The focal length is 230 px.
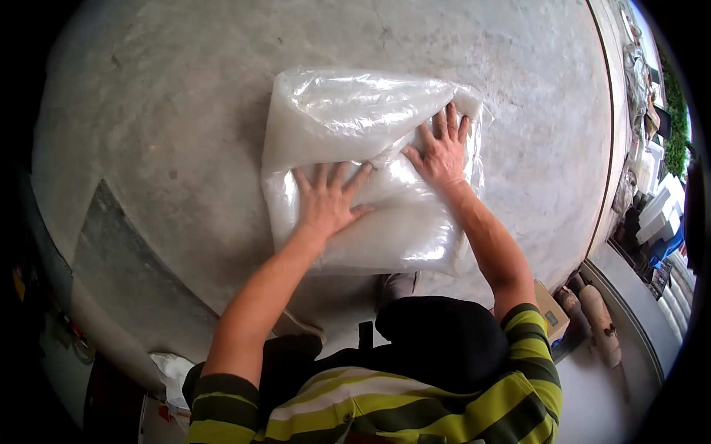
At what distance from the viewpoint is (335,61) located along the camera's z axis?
0.33m

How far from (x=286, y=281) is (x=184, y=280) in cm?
43.0

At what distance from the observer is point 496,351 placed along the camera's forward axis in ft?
0.70

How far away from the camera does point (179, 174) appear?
375 millimetres

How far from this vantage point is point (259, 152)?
0.39 metres

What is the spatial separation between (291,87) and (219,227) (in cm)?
34.9

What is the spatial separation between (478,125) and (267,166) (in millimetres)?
440

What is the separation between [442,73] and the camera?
1.174 ft

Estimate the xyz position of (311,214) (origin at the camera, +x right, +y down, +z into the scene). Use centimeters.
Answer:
(-8.6, -0.7, 42.7)

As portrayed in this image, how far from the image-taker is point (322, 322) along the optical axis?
689 millimetres

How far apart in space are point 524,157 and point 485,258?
347mm

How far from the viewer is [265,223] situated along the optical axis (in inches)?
18.31

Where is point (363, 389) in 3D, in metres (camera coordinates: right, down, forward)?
(0.007, 0.206, 0.214)

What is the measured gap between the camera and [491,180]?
50.4 cm

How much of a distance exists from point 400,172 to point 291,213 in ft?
0.74

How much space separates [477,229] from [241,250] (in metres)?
0.51

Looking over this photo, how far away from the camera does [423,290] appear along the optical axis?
2.140 ft

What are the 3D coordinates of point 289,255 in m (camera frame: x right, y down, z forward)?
(-0.115, 0.064, 0.372)
